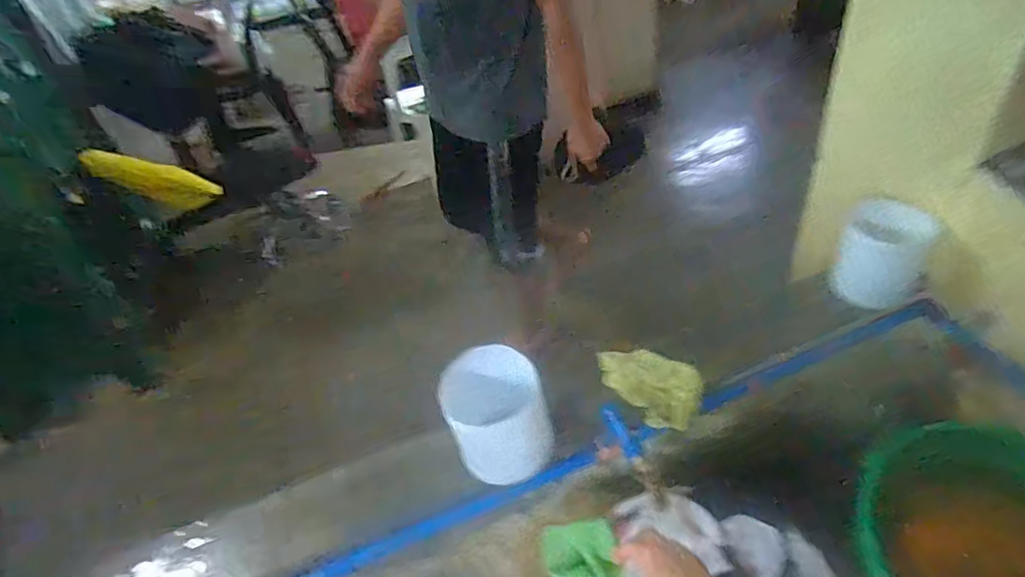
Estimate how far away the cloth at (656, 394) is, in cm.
99.6
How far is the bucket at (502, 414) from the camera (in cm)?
85.3
